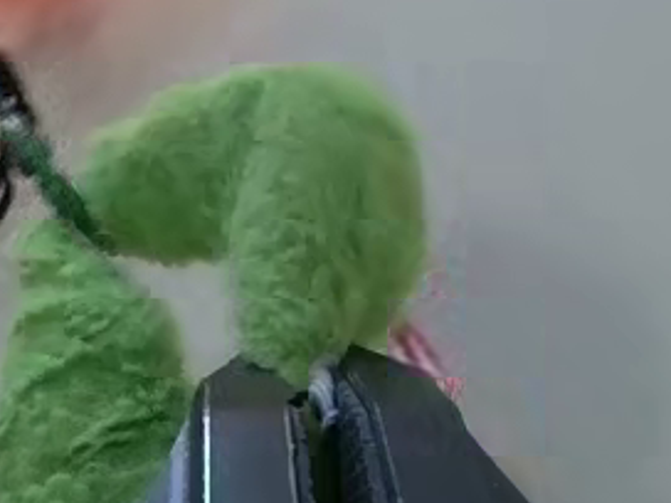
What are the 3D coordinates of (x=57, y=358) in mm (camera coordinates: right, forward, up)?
(-30, 103, -12)

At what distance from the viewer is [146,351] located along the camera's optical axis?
103mm

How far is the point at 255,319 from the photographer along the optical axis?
9.4 cm

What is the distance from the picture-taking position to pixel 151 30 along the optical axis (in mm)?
195

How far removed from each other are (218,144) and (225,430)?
0.04 metres

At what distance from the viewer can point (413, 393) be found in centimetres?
8.2

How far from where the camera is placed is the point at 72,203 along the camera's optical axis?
11.3 centimetres

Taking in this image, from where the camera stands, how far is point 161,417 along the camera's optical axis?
9.9cm

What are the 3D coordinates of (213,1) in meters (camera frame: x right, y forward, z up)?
(-0.024, 0.196, 0.049)

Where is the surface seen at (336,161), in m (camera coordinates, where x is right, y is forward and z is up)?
(0.000, 0.103, 0.009)

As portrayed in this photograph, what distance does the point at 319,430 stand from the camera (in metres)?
0.09

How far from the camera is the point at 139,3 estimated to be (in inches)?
7.87

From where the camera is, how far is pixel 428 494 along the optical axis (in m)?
0.07
